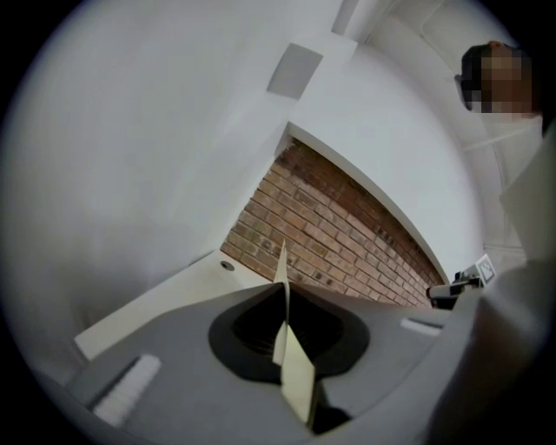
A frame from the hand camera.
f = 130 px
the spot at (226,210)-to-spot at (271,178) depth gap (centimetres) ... 11.0
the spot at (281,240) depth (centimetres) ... 63.5
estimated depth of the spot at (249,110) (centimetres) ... 41.2
